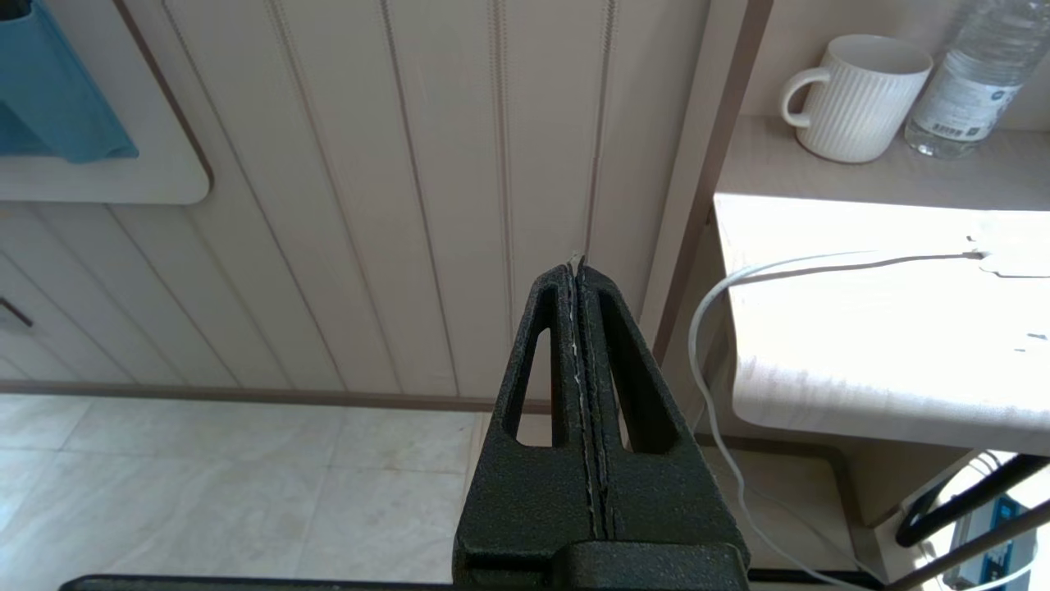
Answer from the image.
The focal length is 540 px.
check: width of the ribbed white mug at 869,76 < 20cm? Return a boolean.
True

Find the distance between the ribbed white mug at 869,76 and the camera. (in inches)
19.0in.

